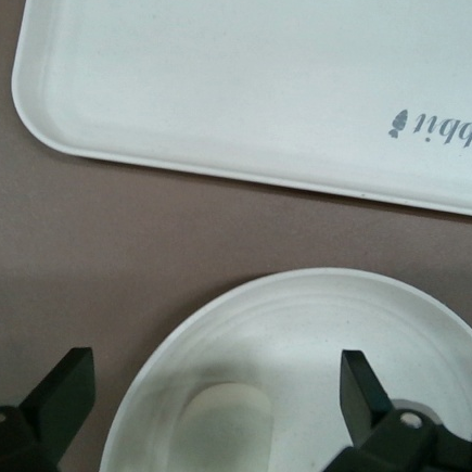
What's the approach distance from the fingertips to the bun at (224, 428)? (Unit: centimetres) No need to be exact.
1 cm from the fingertips.

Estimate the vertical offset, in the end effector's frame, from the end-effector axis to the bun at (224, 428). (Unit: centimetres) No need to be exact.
You'd move 3 cm down.

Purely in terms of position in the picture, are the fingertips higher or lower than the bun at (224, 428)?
The fingertips are higher in the picture.

